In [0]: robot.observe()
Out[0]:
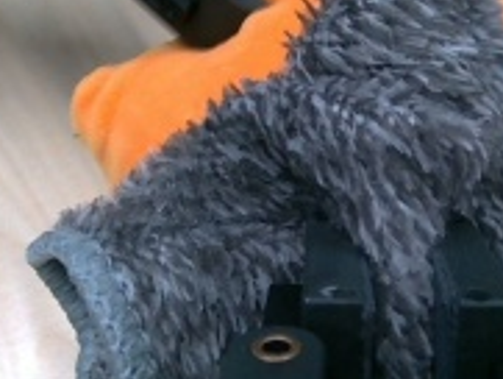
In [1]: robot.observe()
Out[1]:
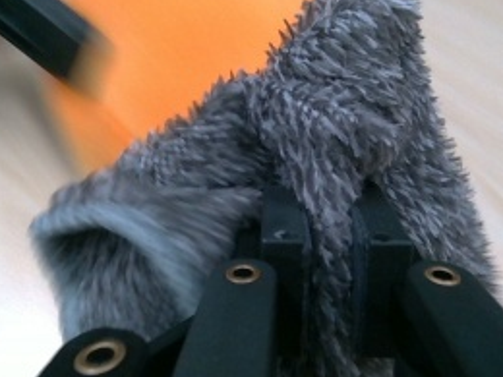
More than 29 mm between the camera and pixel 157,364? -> yes
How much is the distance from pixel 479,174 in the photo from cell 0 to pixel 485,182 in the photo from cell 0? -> 4 mm
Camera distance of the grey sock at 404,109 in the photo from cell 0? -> 86 mm
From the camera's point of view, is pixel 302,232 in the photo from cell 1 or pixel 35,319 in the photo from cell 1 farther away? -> pixel 35,319 in the photo from cell 1
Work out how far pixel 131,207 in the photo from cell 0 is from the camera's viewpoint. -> 100 mm
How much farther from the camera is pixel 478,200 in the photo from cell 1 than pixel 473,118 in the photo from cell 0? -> 109 mm
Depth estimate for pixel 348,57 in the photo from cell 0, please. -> 90 mm
